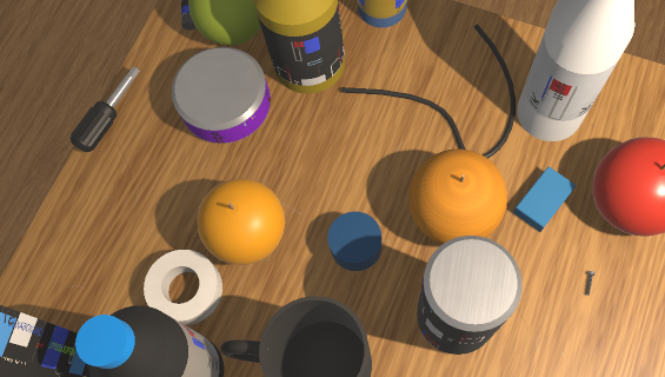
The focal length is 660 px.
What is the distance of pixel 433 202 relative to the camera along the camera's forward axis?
20.29 inches

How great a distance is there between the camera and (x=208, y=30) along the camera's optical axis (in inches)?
24.48

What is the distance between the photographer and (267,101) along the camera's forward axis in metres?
0.620

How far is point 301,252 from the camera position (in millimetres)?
579

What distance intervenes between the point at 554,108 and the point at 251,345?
0.310 metres

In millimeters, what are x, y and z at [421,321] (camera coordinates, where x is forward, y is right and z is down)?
(508, 70, 103)

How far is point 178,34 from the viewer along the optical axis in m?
0.673

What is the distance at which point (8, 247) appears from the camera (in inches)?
61.45

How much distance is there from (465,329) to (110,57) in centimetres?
151.5

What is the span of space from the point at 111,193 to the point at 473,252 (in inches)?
13.56

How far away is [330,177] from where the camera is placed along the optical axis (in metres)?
0.604

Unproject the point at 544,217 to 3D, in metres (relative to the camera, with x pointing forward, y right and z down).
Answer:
(0.557, 0.181, 0.024)

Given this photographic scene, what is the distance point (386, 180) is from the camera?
0.598 meters

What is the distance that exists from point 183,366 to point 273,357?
80 millimetres

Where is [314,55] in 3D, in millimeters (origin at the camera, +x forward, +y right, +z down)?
(581, -15, -114)

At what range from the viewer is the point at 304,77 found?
60.9cm
